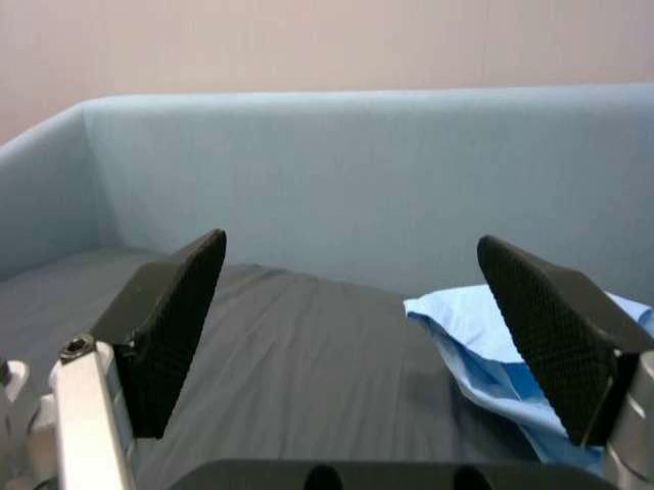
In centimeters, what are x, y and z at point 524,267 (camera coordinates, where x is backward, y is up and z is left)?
(-10.4, -0.5, -6.3)

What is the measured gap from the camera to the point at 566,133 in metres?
0.691

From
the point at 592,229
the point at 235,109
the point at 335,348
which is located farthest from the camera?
the point at 235,109

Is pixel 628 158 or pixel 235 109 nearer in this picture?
pixel 628 158

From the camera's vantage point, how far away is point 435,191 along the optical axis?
784 mm

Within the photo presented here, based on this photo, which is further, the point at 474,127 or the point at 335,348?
the point at 474,127

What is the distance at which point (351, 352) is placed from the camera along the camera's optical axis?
1.817ft

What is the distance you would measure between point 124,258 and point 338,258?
2.033 feet

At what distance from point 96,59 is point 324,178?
919 millimetres

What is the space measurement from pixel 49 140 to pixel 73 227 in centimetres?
19.8

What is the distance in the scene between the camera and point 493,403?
37.5 centimetres

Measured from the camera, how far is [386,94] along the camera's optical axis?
0.808 m

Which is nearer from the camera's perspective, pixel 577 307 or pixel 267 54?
pixel 577 307

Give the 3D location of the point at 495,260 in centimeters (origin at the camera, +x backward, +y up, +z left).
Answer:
(-11.9, -0.4, -6.1)

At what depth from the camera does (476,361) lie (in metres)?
0.386

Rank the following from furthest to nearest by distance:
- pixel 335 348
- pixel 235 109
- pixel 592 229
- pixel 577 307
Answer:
pixel 235 109 → pixel 592 229 → pixel 335 348 → pixel 577 307

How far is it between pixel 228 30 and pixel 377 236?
25.75 inches

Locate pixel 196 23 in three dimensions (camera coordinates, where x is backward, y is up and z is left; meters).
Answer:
(-1.017, 0.519, 0.398)

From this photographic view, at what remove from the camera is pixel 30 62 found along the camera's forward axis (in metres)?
1.216

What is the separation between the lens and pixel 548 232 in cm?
72.9

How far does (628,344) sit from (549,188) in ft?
2.534

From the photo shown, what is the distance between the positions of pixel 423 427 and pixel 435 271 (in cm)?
43.5

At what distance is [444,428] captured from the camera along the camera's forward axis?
16.53 inches
